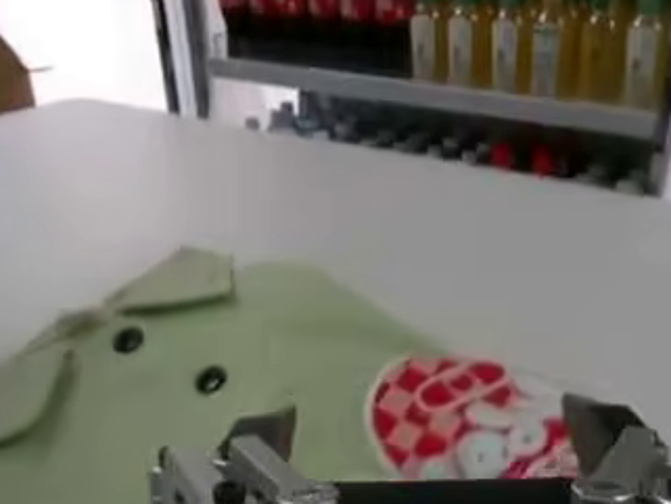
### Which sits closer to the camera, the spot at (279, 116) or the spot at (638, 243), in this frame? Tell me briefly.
The spot at (638, 243), it seems.

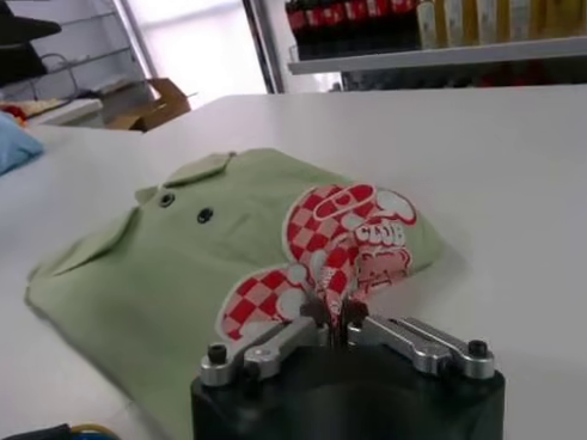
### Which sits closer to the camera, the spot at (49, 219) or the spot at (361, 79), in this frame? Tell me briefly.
The spot at (49, 219), it seems.

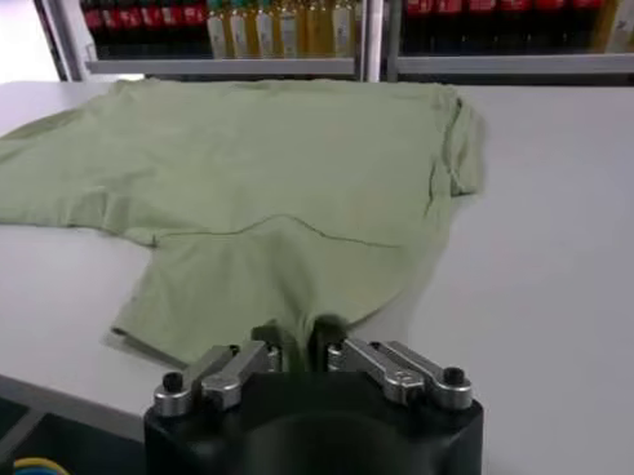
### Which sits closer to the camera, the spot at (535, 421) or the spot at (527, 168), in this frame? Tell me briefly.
The spot at (535, 421), it seems.

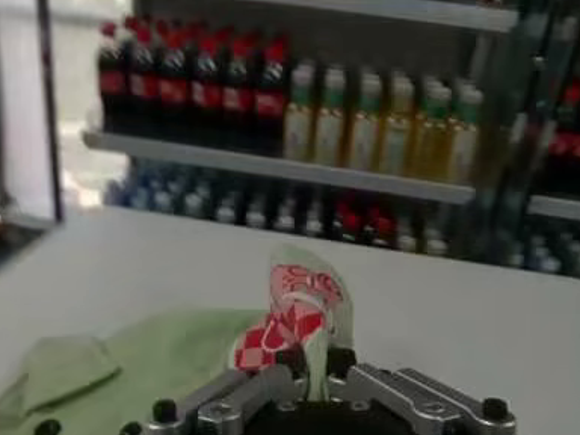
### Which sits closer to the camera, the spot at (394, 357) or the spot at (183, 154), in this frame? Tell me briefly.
The spot at (394, 357), it seems.

